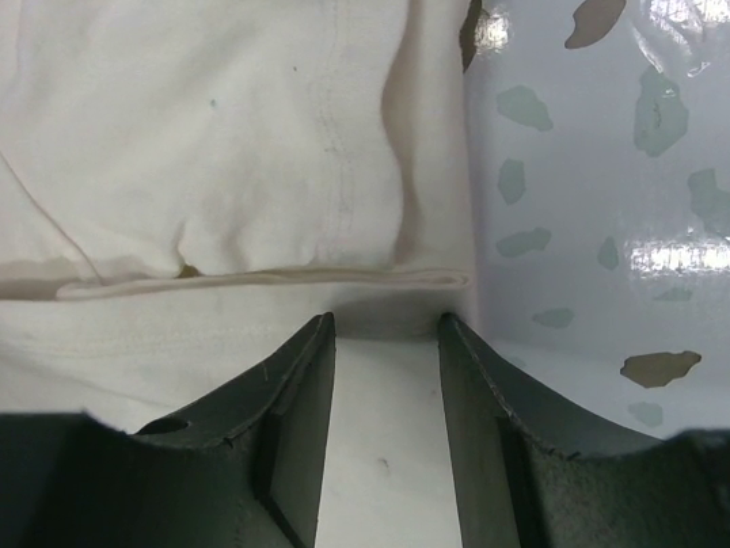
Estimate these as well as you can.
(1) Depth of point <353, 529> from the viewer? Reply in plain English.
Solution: That's 7.6 in.
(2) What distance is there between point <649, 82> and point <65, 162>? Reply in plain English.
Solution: 6.3 in or so.
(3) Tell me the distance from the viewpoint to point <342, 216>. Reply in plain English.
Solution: 5.6 in or so.
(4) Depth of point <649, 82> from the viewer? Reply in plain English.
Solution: Depth: 4.5 in.
